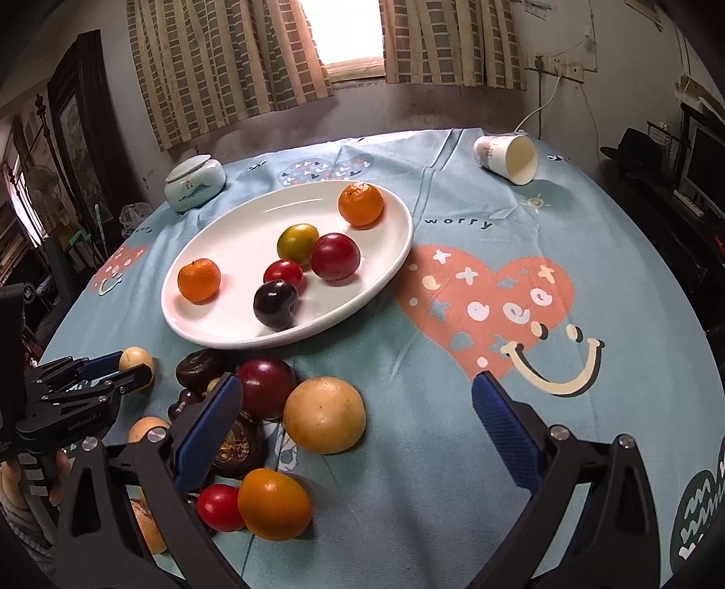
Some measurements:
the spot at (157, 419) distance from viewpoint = 5.9 in
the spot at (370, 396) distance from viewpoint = 6.4 in
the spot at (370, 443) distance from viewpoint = 5.6 in
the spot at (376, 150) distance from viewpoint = 18.2 in
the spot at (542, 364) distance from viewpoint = 5.9 in
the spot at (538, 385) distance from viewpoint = 5.5 in
